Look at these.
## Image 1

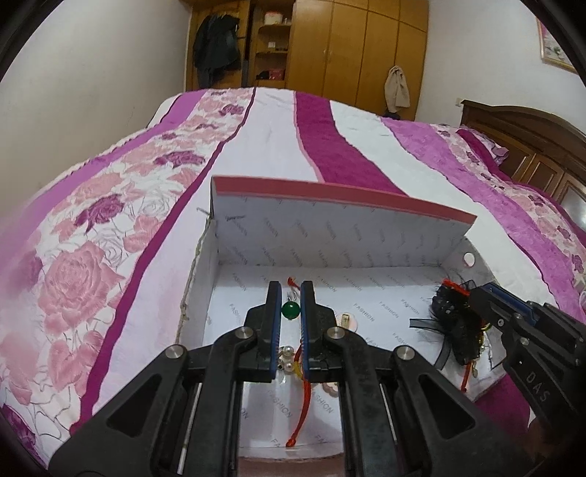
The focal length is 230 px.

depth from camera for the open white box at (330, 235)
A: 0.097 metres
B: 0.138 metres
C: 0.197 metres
C
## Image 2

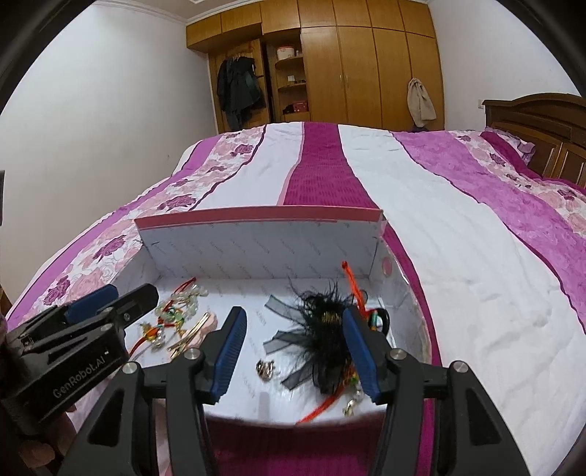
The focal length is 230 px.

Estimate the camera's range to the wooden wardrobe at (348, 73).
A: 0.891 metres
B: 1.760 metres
B
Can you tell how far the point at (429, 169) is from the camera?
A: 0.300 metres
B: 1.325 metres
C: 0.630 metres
C
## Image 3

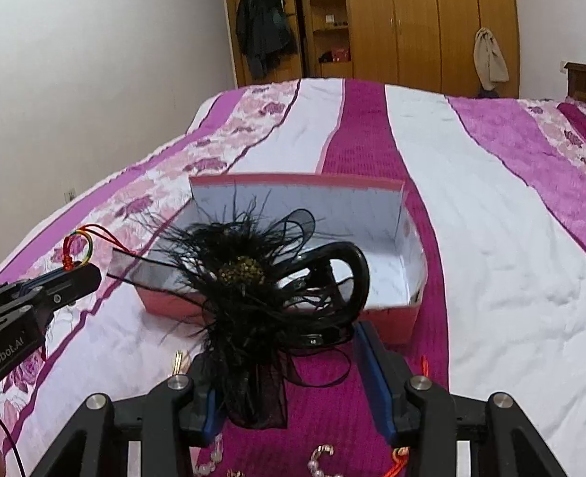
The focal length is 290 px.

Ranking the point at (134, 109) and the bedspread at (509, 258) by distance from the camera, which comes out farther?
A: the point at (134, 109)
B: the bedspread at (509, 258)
A
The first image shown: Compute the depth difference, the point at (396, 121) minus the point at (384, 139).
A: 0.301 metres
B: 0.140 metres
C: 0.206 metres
C
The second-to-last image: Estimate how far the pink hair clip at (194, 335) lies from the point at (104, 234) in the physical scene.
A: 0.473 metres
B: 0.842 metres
A
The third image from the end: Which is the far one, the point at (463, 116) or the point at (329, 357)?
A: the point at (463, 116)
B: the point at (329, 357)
A
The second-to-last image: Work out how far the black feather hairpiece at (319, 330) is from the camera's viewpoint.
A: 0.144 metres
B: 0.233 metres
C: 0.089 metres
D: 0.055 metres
A
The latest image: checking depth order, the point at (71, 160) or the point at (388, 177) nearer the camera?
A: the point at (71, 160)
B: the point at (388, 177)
B
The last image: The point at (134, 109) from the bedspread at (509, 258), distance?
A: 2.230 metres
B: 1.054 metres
A
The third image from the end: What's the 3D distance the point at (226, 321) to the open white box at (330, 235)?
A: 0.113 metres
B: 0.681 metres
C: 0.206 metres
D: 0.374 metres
A
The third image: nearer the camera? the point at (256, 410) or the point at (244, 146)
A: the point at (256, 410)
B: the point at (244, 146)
A
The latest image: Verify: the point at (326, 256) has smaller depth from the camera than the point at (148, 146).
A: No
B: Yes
B
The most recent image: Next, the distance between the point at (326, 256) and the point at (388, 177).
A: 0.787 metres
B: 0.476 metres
B
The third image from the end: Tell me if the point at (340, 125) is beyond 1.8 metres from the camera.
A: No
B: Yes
A
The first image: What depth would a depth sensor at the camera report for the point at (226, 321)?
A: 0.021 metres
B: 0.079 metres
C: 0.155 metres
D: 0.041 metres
C
